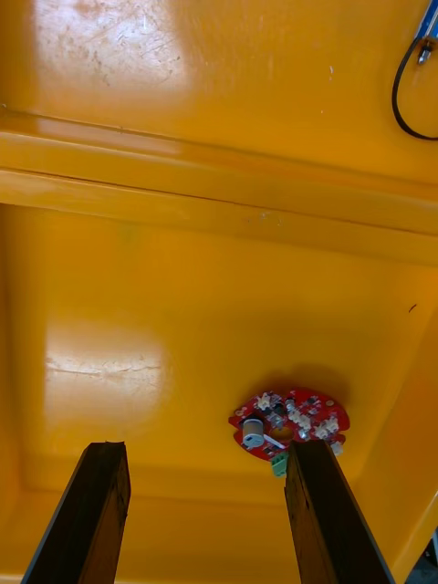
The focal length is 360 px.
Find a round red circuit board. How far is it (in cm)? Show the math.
Pixel: (300, 414)
Edges: (237, 428), (348, 417)
Span in the image = sqrt((348 - 237)**2 + (428 - 417)**2) = 112 px
True span ~ 8.7 cm
Distance from the camera = focal length * true span / span in the image = 360 * 8.7 / 112 = 28.0 cm
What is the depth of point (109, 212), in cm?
16.0
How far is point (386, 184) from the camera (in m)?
0.213
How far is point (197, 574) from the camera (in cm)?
28.6
